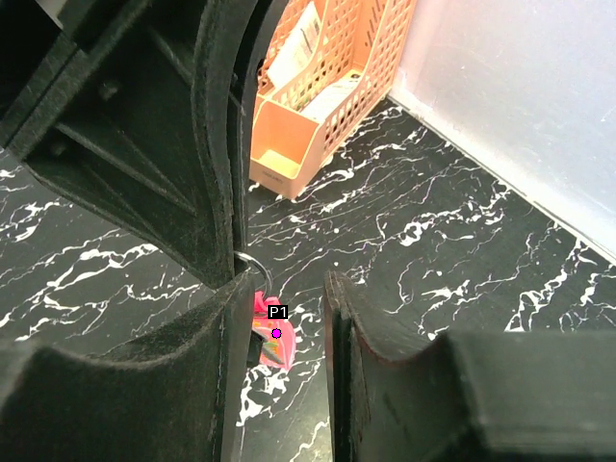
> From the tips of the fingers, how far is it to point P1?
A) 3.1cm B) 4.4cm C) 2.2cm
B)
